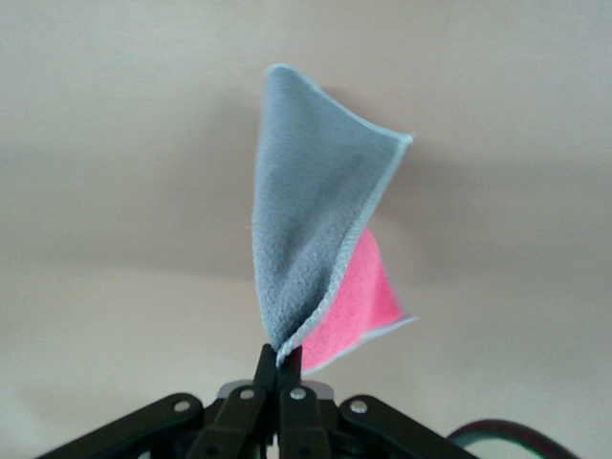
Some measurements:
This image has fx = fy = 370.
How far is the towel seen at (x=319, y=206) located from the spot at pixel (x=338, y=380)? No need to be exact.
39 cm.

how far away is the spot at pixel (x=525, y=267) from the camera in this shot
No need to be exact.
44 cm.

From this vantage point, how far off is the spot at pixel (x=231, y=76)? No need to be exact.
37 cm.

